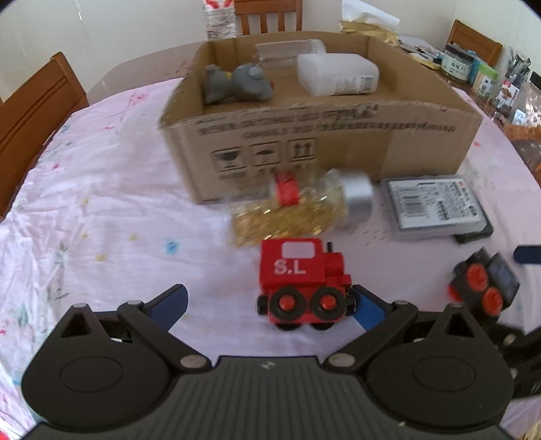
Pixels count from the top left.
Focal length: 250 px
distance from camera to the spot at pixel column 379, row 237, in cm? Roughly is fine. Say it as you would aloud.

Seventeen centimetres

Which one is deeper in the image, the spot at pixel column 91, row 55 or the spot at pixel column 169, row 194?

The spot at pixel column 91, row 55

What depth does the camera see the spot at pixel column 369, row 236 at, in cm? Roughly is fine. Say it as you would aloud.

Seventeen centimetres

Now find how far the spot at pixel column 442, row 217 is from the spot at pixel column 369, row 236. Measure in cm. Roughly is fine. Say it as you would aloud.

Six centimetres

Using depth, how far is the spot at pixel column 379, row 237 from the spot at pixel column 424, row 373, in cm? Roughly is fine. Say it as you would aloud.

Fourteen centimetres

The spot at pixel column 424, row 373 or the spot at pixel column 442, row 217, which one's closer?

The spot at pixel column 424, row 373

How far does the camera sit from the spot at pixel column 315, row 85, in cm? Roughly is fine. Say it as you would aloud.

Twenty-four centimetres

